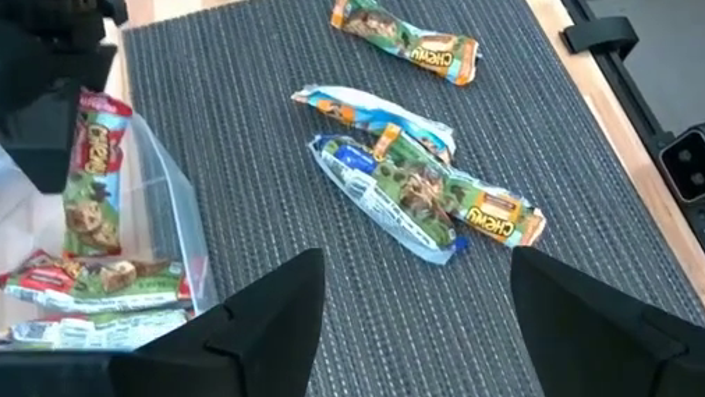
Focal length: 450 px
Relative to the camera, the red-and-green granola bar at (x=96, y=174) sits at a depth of 0.291 meters.
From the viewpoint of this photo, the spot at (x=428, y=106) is 0.372 meters away.
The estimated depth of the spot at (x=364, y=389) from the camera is 0.299 meters.
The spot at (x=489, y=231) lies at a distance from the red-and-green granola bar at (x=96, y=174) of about 0.262 meters.
